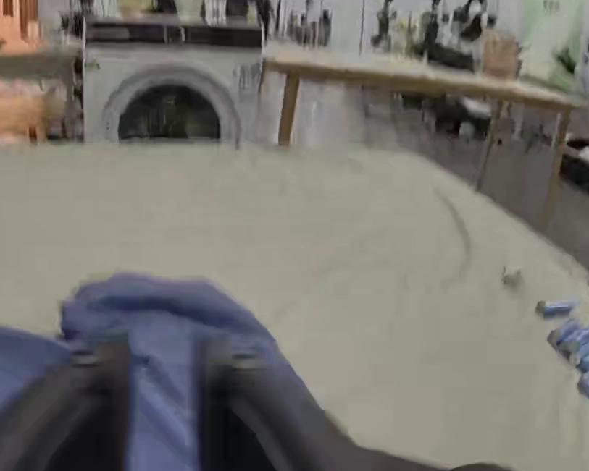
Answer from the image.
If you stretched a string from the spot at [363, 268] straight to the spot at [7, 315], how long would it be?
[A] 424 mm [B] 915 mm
A
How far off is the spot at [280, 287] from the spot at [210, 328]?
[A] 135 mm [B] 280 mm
A
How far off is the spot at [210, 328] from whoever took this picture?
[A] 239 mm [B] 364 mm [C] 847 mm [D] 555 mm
B
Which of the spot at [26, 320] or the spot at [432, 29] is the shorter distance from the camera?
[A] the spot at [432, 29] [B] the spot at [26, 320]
B
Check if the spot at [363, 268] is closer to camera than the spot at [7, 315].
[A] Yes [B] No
B
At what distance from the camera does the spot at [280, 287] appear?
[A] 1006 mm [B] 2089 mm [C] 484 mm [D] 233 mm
C
